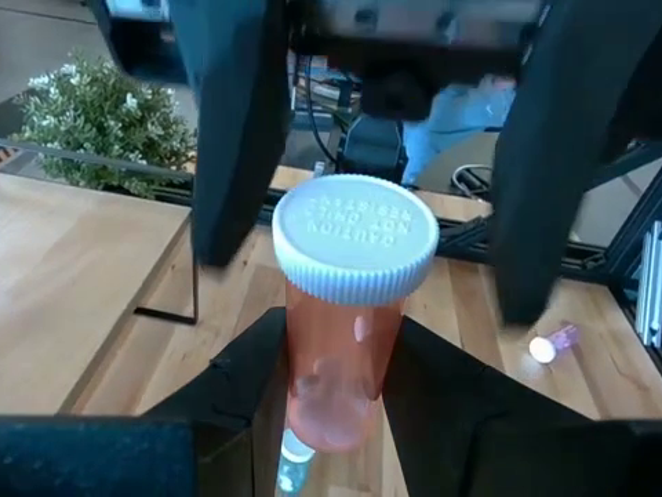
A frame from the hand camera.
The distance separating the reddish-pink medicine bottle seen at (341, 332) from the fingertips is 3.2 centimeters.
